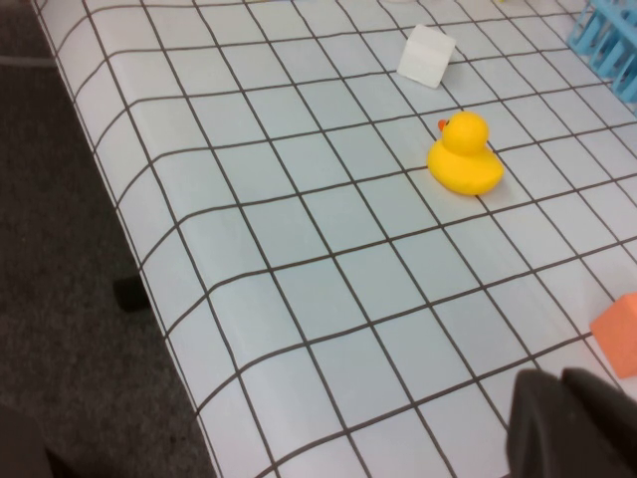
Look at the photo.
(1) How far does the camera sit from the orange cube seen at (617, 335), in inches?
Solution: 13 inches
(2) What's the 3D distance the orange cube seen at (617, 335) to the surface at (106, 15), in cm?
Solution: 39 centimeters
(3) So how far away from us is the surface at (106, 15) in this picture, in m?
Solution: 0.43 meters
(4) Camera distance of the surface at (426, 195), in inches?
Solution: 16 inches
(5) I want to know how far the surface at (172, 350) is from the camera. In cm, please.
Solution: 33 centimeters
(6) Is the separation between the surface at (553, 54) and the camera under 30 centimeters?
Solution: no
